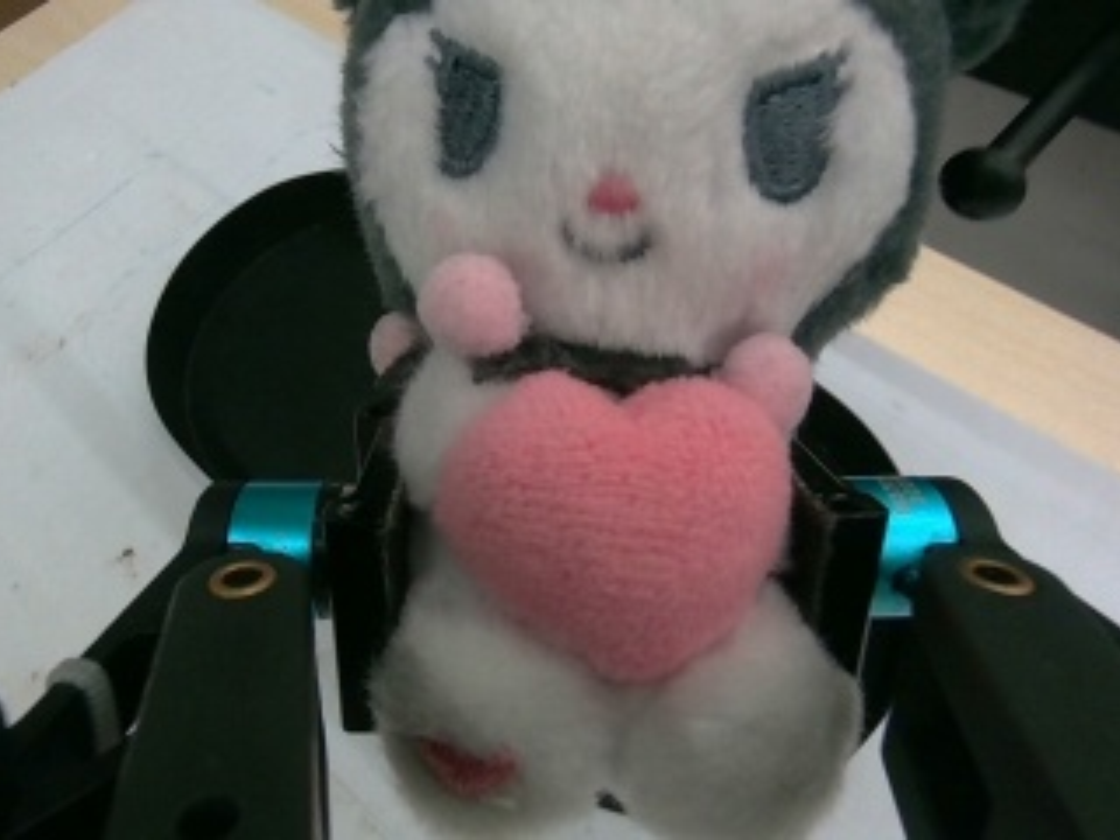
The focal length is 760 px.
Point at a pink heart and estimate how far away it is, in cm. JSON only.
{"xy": [610, 512], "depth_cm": 6.3}
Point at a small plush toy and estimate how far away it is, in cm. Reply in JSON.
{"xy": [642, 166], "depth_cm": 6.5}
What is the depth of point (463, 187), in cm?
7.0
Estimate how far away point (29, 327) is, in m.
0.343
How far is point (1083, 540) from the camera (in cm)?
24.7
